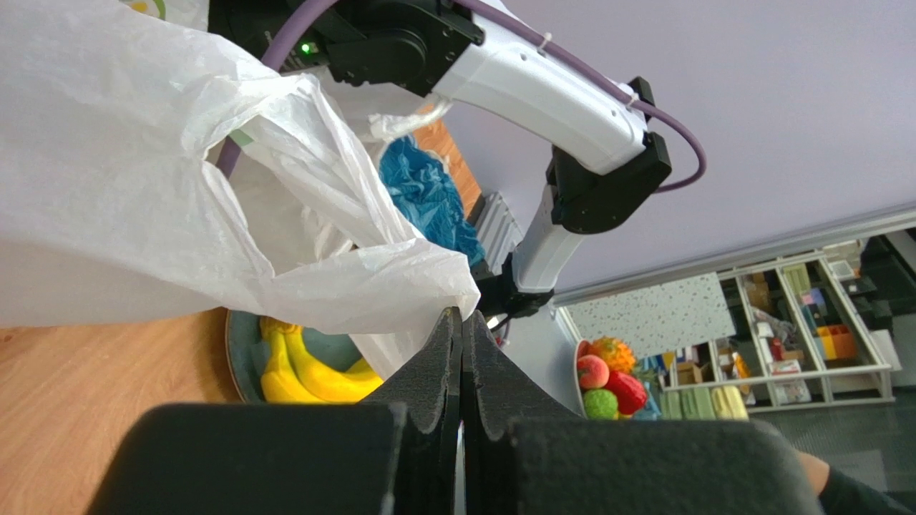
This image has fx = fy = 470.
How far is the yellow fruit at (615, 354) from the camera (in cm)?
103.2
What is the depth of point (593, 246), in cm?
99.9
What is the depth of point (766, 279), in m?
4.562
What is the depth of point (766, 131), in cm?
78.2
